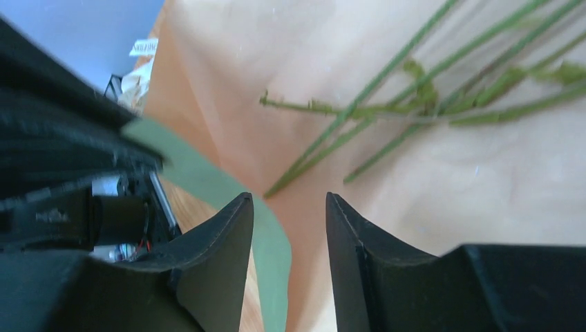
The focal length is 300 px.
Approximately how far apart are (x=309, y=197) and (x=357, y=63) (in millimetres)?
110

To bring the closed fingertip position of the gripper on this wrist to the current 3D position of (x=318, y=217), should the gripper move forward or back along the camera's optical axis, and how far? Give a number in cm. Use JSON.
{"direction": "forward", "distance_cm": 8.2}

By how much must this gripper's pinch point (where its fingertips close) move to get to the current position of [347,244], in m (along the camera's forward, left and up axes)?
(-0.062, -0.023, -0.006)

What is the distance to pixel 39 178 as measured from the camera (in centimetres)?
13.2

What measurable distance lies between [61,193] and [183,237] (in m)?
0.281

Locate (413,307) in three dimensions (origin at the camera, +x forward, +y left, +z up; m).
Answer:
(0.049, -0.021, -0.024)

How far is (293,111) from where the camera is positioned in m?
0.261

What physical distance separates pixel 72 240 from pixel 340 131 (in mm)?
276

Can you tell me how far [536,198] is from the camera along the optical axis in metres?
0.147

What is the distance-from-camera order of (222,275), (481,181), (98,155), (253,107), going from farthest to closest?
(253,107), (481,181), (98,155), (222,275)

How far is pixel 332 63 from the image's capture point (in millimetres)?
242

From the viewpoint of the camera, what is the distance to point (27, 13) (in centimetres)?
42.1

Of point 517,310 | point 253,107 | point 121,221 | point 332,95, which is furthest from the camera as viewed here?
point 121,221

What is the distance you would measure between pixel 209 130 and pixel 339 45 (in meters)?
0.173

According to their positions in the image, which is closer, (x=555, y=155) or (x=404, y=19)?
(x=555, y=155)

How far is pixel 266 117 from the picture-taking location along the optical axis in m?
0.282

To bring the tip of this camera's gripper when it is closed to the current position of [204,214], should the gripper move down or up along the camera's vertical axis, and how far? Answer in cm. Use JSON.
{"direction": "down", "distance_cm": 3.6}

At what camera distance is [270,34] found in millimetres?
292

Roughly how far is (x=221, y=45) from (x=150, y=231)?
0.243 m

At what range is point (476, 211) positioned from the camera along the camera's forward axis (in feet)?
0.533

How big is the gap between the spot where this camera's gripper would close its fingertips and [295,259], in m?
0.108

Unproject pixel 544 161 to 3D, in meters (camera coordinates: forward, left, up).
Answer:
(0.147, -0.128, 0.001)

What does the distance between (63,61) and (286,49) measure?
43.4 centimetres

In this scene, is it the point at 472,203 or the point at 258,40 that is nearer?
the point at 472,203

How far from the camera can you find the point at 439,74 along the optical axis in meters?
0.188

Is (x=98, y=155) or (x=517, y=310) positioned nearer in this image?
(x=517, y=310)

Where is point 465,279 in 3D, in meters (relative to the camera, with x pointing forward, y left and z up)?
(0.035, -0.021, -0.014)
